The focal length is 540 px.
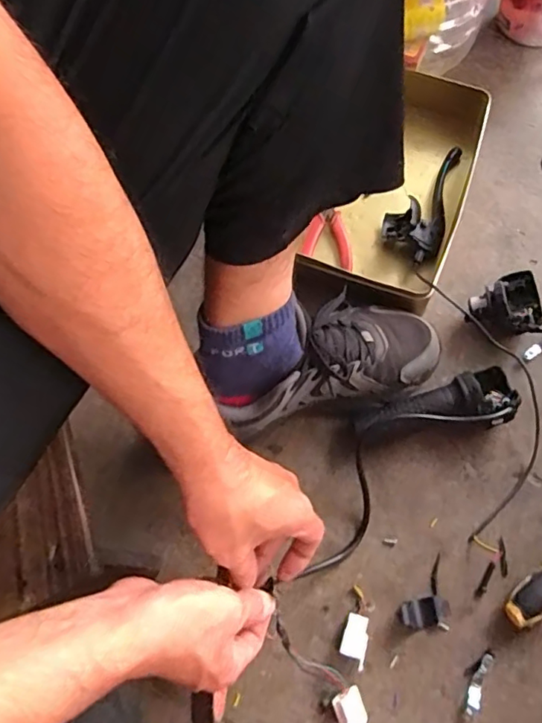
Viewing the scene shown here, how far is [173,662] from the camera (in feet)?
1.238

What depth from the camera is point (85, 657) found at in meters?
0.342

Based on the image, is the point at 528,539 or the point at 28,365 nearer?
the point at 28,365

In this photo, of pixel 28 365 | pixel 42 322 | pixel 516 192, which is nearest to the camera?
pixel 42 322

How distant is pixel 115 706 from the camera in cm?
50.0

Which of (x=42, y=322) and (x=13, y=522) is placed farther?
(x=13, y=522)

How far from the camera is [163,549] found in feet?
1.879

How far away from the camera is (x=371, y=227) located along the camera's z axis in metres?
0.647

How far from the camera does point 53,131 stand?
26.1 centimetres

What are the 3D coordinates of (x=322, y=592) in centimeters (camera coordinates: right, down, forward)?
(5.8, 20.8, 53.8)

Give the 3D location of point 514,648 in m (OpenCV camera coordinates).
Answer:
(0.228, 0.256, 0.499)

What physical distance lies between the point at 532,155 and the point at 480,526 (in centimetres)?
47.0

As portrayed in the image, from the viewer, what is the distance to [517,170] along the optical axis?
64.1 cm

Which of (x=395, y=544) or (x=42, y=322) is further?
(x=395, y=544)

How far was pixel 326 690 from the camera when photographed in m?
0.517

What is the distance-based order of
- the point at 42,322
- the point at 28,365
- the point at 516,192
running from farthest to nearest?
the point at 516,192, the point at 28,365, the point at 42,322

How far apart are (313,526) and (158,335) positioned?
20.3 cm

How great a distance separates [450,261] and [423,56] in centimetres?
30.0

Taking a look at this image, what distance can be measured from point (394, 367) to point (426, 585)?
0.205m

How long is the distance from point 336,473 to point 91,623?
10.73 inches

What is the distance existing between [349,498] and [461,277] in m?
0.280

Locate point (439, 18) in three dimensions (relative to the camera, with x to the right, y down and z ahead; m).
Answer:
(0.212, -0.429, 0.593)

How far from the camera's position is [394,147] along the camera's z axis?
39.3 centimetres
